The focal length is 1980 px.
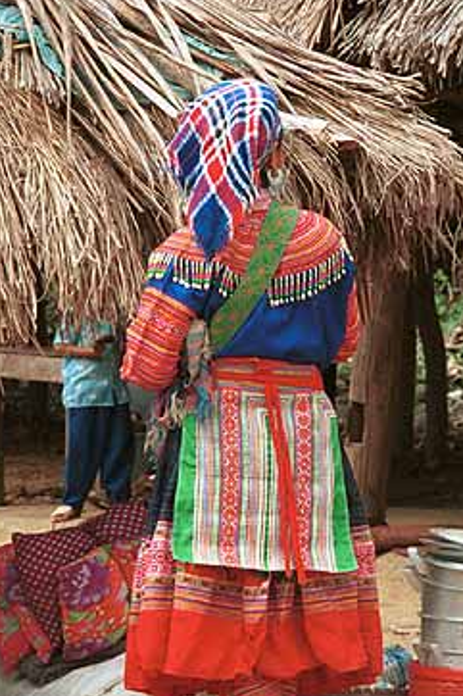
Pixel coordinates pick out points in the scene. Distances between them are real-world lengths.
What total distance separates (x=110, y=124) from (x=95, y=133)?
0.18 feet

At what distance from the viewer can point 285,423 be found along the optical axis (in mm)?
4769

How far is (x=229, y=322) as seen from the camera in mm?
4691

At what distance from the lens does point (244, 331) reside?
185 inches

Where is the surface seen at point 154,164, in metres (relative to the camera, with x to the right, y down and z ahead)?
(-0.21, -0.50, 5.45)

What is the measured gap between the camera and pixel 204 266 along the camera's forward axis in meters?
4.61

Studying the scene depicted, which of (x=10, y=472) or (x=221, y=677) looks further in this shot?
(x=10, y=472)

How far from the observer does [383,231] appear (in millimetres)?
6036

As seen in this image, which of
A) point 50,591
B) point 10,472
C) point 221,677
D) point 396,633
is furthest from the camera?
point 10,472

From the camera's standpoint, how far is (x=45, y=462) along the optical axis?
12507 mm

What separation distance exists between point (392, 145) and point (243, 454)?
150 cm

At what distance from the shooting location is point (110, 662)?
5.63 m

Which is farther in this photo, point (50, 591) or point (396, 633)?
point (396, 633)

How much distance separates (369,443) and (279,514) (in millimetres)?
4309

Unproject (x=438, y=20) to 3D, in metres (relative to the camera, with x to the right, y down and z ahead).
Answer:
(0.80, -1.27, 7.68)

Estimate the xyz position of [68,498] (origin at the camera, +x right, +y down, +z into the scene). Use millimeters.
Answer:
(-817, 755, 9950)

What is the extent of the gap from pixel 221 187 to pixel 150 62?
4.32 ft

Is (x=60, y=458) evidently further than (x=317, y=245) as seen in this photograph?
Yes

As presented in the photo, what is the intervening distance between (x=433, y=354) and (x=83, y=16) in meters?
6.59

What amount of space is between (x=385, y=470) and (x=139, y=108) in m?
3.91

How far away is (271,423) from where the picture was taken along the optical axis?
4.75 m

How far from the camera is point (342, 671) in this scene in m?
4.78

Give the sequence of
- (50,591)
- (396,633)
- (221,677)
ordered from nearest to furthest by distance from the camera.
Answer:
(221,677)
(50,591)
(396,633)
